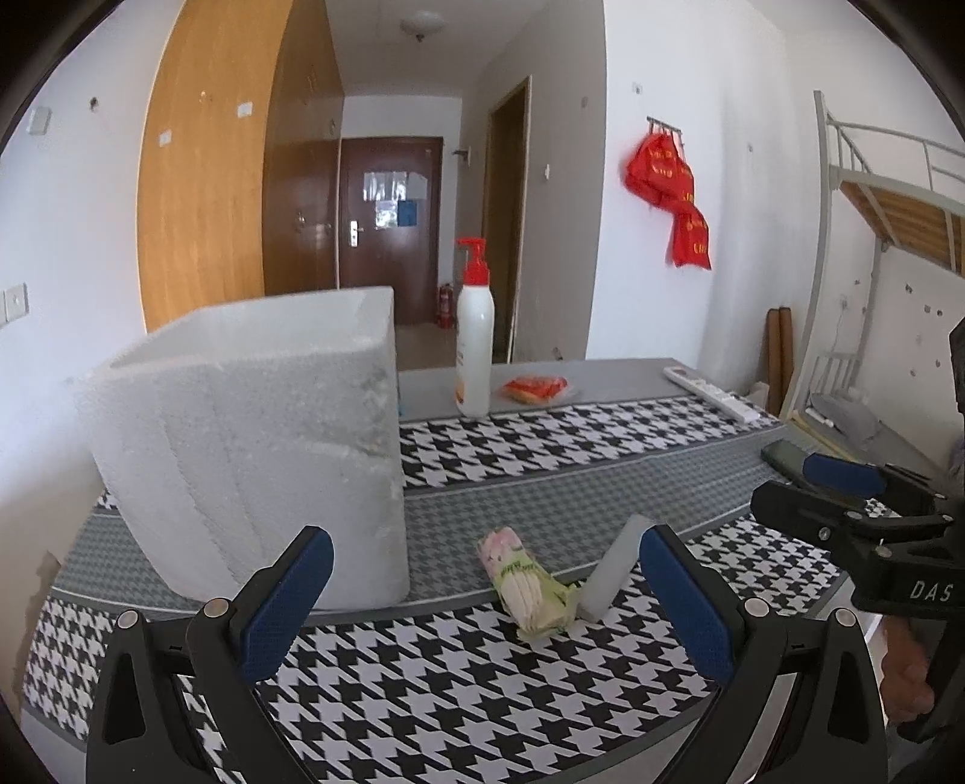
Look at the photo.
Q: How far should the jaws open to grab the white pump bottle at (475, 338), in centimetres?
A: approximately 4.0 centimetres
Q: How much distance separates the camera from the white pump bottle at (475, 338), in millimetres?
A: approximately 383 millimetres
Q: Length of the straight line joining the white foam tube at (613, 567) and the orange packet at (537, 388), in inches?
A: approximately 10.8 inches
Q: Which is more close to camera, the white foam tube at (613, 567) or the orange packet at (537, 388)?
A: the white foam tube
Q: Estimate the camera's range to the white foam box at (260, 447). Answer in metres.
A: approximately 0.134 metres
